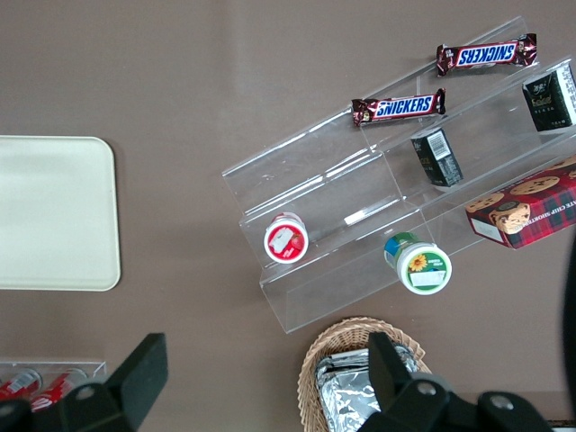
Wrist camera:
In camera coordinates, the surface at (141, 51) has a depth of 54.5 centimetres.
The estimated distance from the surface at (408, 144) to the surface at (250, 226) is 27.8 centimetres.
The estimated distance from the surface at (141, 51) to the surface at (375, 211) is 43.6 centimetres.
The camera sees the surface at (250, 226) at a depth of 56.8 centimetres.
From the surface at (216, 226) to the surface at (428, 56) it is 42.0 centimetres.
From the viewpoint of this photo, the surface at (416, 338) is 61.4 centimetres away.
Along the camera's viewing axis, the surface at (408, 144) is 55.6 centimetres out.
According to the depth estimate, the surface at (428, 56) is 53.8 centimetres from the camera.
